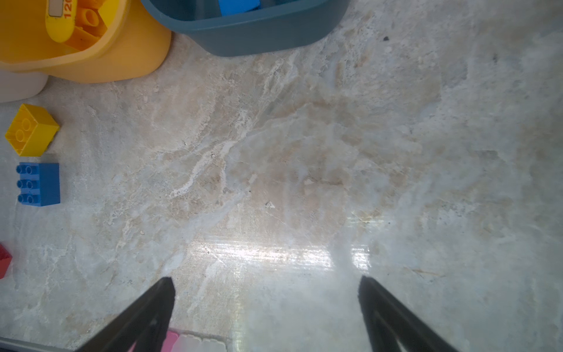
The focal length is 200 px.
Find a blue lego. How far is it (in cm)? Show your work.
Location: (38, 184)
Endpoints: (37, 163), (39, 206)
Span in pixels = √((39 − 37)² + (206 − 163)²) = 43 px
True span ≈ 4.7 cm
Distance from the camera = focal length × true span / span in pixels = 200 × 4.7 / 43 = 21.9 cm
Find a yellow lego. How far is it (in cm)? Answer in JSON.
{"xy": [34, 127], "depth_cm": 22.1}
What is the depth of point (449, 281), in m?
0.164
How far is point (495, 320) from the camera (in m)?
0.159
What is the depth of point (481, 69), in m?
0.151
